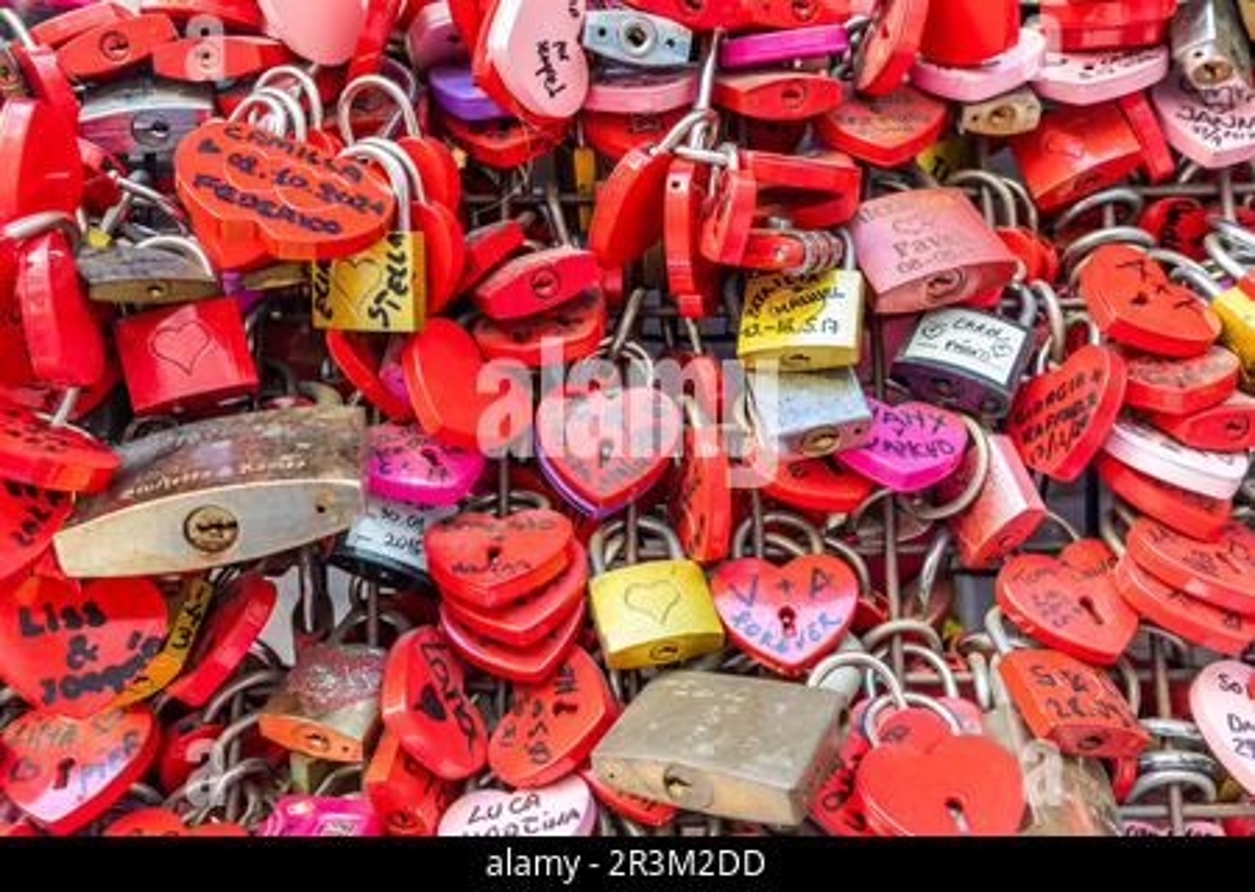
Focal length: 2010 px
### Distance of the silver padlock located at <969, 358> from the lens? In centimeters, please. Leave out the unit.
61.0

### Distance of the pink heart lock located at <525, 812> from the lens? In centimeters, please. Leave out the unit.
56.5

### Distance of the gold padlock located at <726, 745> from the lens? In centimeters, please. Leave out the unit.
53.6

